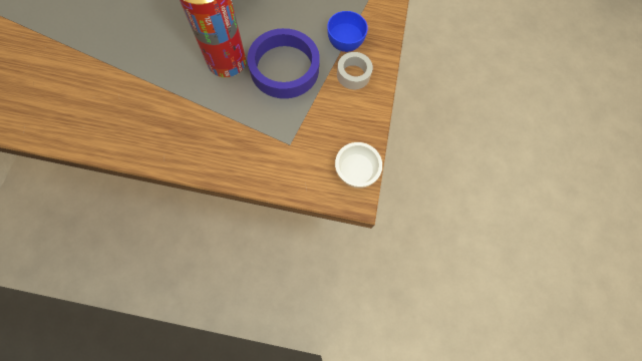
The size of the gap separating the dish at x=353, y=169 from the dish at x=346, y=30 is 14.7 cm.
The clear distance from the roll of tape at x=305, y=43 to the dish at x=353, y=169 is 10.0 cm.
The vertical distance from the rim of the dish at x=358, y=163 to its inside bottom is 1.7 cm.
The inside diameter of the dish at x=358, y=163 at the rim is 4.9 cm.
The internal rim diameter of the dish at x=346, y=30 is 5.3 cm.
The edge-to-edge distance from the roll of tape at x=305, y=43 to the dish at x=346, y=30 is 2.6 cm.
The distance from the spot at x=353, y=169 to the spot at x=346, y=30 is 21.6 cm.
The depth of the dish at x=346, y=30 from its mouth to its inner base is 1.9 cm.
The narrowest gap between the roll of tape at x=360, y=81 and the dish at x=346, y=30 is 1.0 cm.
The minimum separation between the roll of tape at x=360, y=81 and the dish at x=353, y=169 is 9.0 cm.
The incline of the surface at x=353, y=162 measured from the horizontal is 0 degrees.
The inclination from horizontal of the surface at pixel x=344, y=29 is 0 degrees.
